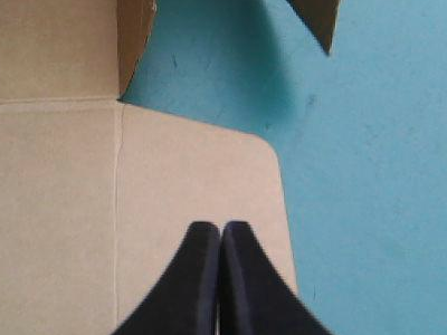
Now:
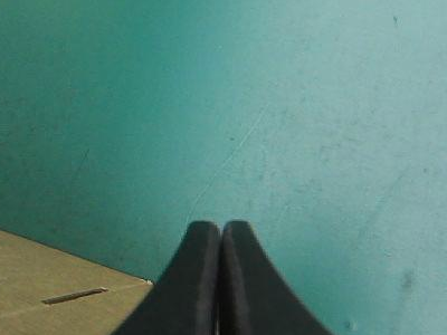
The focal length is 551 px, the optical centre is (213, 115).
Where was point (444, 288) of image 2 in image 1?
[338, 105]
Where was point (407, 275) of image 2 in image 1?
[311, 96]
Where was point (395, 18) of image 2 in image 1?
out of view
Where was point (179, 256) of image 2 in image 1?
on the gripper
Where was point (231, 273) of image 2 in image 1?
on the gripper
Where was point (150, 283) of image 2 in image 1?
[102, 81]
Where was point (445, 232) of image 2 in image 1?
[339, 70]
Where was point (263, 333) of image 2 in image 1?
on the gripper
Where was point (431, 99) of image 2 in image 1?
out of view
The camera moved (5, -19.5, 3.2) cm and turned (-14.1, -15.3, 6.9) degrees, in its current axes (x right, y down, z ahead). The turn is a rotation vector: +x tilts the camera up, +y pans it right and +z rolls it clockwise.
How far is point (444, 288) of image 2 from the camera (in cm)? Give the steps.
Match in image 1: (338, 105)
Lens distortion: small
Corrected for the turn = (338, 105) rotated by (14.1, 15.3, -6.9) degrees = (505, -71)
Disparity in y = -71 - 288 = -359 px
Pixels from centre = -71 - 115 = -186 px
Depth = (focal length * move down - pixels from centre * move ahead) / disparity = (551 * (-19.5) - (-186) * 3.2) / (-359) = (-10744.5 - (-595.2)) / (-359) = -10149.3 / (-359) = 28.3 cm
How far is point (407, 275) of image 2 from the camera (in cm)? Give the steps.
Match in image 1: (311, 96)
Lens distortion: small
Corrected for the turn = (311, 96) rotated by (14.1, 15.3, -6.9) degrees = (471, -76)
Disparity in y = -76 - 275 = -351 px
Pixels from centre = -76 - 115 = -191 px
Depth = (focal length * move down - pixels from centre * move ahead) / disparity = (551 * (-19.5) - (-191) * 3.2) / (-351) = (-10744.5 - (-611.2)) / (-351) = -10133.3 / (-351) = 28.9 cm
